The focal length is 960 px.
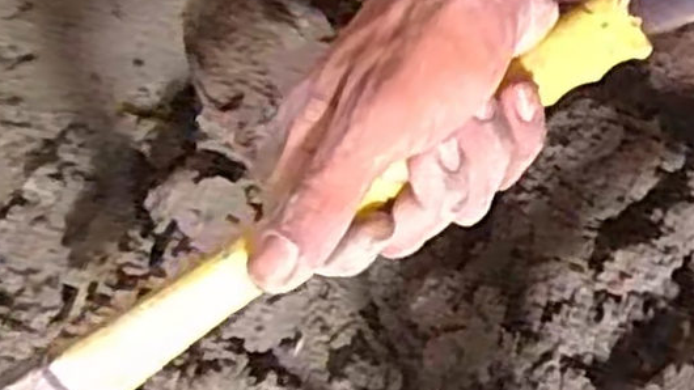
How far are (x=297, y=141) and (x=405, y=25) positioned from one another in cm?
5.3

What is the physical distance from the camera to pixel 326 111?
312 mm

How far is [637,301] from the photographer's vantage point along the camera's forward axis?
16.82 inches

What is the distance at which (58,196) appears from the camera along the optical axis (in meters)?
0.500

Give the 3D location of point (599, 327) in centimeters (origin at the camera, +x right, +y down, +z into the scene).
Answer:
(11.5, 6.1, 42.5)

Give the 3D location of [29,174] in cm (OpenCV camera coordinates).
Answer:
(-15.4, -1.0, 50.8)

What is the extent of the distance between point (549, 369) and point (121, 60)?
0.268m

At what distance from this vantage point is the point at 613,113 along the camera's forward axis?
40.5 cm

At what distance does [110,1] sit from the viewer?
0.520 m

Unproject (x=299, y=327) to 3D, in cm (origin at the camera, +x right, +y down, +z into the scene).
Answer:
(-2.0, 6.1, 44.6)

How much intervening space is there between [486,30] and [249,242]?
0.103m

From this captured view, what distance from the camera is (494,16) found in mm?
299

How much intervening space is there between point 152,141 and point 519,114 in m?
0.230

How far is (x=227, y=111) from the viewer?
0.437 m

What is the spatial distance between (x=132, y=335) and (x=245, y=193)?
14.0 cm

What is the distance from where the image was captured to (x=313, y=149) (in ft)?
1.024

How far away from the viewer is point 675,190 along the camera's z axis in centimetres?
42.6

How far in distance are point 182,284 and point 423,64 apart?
107 millimetres
